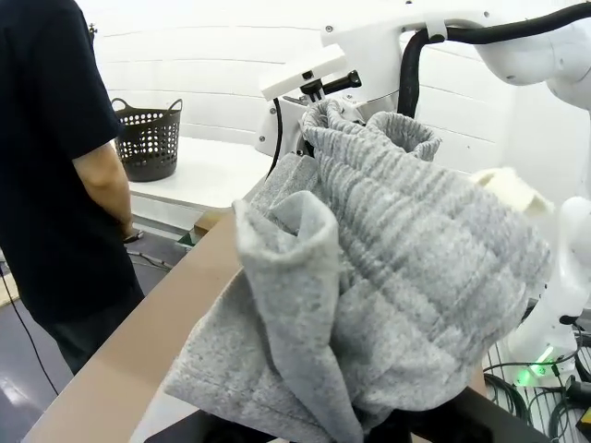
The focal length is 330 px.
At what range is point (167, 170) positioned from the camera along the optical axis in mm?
969

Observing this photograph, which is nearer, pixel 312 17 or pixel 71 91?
pixel 71 91

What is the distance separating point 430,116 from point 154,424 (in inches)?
69.11

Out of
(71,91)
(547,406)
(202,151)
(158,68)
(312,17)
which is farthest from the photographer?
(158,68)

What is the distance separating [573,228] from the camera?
52.6 centimetres

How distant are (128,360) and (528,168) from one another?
6.454ft

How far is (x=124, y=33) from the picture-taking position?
172.8 cm

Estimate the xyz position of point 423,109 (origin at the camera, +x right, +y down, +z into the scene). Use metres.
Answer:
(0.678, -0.614, 1.599)

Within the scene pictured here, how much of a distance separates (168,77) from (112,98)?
1.671 feet

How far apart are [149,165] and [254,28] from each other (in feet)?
3.67

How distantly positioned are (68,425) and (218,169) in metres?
0.89

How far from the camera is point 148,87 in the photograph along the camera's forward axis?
6.067 feet

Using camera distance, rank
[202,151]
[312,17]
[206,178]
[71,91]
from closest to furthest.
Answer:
[71,91] → [206,178] → [202,151] → [312,17]

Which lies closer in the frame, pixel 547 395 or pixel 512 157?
pixel 547 395

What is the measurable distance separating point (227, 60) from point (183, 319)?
62.77 inches

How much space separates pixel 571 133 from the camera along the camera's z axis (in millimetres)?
1343

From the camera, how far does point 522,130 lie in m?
1.46

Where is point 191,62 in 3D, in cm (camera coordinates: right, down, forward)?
(-59.9, -95.2, 172.1)

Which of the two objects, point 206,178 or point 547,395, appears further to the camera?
point 206,178

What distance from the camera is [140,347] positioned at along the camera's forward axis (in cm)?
44.2

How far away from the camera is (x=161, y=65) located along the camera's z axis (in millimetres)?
1773

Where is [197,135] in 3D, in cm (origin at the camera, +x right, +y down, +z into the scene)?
(-58.3, -54.3, 189.4)

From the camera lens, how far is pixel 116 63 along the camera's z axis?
1.83 metres
